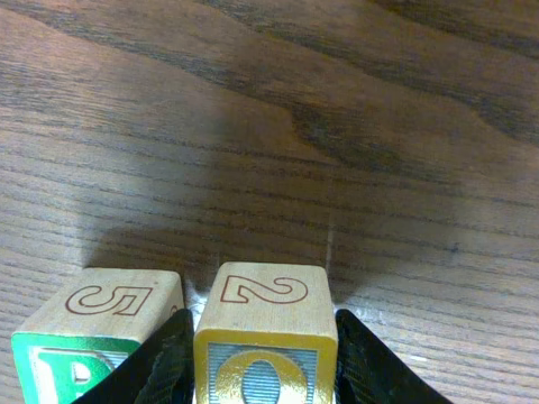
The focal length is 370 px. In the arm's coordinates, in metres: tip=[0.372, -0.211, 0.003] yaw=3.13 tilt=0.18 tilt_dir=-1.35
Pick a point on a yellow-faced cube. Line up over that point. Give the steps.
Yellow-faced cube: at (267, 337)
Where the gripper would land: (255, 331)
Offset right in the picture ≈ 0.004 m
Offset up in the picture ≈ 0.011 m
Picture right, in the arm's axes = (cos(yaw), sin(yaw)) = (cos(3.13), sin(3.13)) = (-1.000, 0.012)
Picture up, in the arm's axes = (-sin(yaw), cos(yaw)) = (-0.012, -1.000)
Move = offset right · picture right + offset up · picture up = 0.004 · (-1.000, 0.012) + 0.011 · (-0.012, -1.000) = (-0.004, -0.011) m
New position = tip + move = (0.372, -0.211) + (-0.004, -0.011) = (0.368, -0.222) m
Length of the move = √((-0.004)² + (-0.011)²) = 0.012 m
Lined up to begin with (within 0.02 m)? 0.012 < 0.02, so yes
